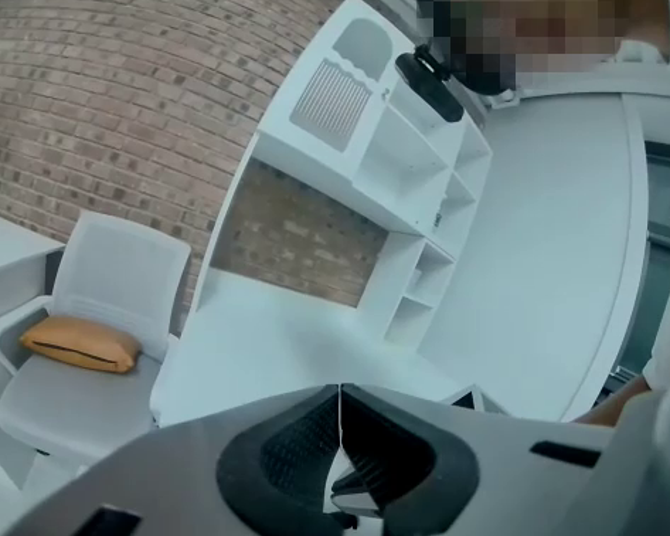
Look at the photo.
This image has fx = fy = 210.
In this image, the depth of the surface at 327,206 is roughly 94 cm.
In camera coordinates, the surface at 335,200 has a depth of 94 cm.
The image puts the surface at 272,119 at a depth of 47 cm.
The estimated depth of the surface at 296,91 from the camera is 48 cm.
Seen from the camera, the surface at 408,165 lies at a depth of 94 cm.
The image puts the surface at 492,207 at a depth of 113 cm.
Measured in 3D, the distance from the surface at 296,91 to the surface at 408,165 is 64 cm.
